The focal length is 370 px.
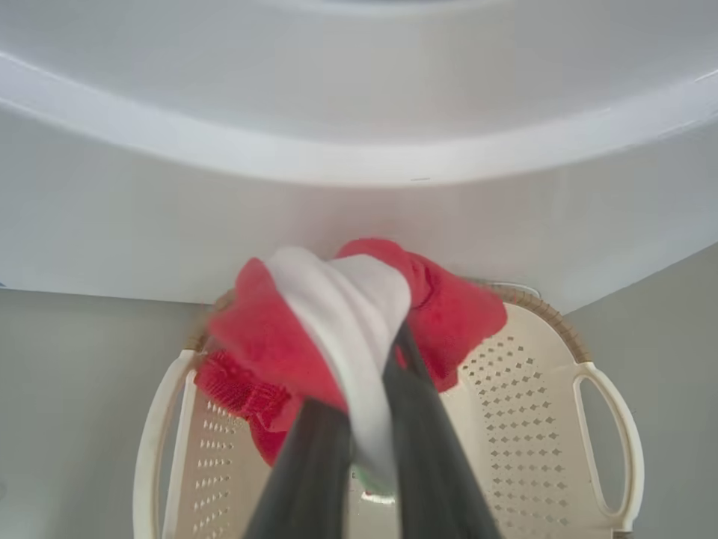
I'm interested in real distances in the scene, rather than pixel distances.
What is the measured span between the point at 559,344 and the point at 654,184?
0.116 metres

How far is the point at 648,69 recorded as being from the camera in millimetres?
146

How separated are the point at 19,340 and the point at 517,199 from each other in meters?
0.416

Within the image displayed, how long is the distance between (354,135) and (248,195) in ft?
0.247

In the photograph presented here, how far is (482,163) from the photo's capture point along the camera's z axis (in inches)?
7.72

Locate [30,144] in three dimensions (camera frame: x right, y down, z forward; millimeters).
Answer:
(-162, -62, 181)

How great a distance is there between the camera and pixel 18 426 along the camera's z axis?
28.7cm

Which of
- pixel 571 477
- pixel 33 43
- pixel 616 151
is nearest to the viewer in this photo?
pixel 33 43

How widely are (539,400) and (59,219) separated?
35.6 centimetres

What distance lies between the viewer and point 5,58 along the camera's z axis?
14.7 centimetres

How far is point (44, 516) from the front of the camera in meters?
0.267

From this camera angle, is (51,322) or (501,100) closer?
(501,100)

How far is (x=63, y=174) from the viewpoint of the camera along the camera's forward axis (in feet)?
0.663

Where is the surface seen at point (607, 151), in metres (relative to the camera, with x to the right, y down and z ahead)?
(0.128, -0.061, 0.184)

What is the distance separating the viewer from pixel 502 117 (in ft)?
0.566

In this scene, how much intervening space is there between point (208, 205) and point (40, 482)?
0.872 feet

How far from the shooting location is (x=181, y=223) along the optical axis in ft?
0.812

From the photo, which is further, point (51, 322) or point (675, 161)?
point (51, 322)

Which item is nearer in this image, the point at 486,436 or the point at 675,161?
the point at 675,161

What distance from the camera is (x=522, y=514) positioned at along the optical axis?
0.240 meters

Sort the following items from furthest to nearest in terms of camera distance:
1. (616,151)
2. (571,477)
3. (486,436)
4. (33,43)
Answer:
(486,436), (571,477), (616,151), (33,43)

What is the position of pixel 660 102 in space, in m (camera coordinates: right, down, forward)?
(0.133, -0.074, 0.155)

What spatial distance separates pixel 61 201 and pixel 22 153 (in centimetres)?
4.4
